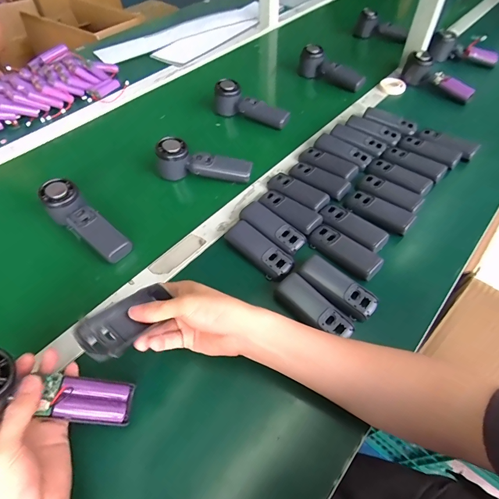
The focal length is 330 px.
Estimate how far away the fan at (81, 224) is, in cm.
49.4
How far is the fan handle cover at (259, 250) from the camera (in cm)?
47.6
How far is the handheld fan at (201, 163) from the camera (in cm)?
56.8
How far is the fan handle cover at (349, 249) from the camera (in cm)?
47.2
